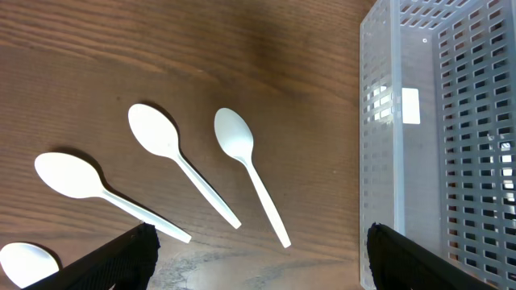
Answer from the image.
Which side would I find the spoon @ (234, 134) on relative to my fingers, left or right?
Left, judging by the image.
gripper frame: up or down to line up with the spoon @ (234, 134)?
Move down.
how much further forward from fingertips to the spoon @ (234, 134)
0.196 meters.
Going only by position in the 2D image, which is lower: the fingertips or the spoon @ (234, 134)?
In the 2D image, the fingertips appear lower than the spoon @ (234, 134).
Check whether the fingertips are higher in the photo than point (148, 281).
Yes.
